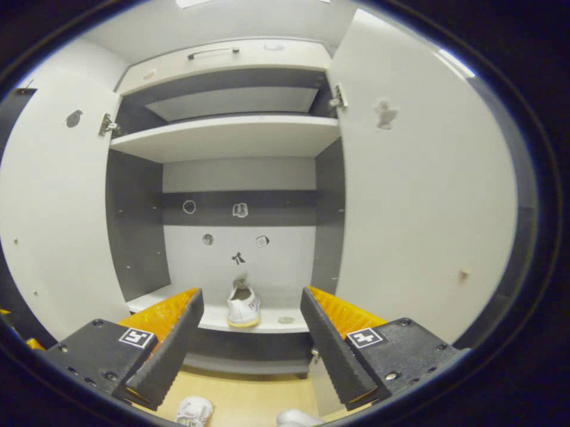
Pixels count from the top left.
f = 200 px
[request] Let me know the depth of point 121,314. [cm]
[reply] Approx. 25.6 cm.
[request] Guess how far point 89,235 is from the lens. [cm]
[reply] Approx. 21.0 cm.
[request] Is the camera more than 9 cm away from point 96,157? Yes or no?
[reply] Yes.
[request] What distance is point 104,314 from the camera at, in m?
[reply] Approx. 0.199 m.
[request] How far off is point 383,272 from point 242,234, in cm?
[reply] Approx. 46.0 cm.
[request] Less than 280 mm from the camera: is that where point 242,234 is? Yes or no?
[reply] No.
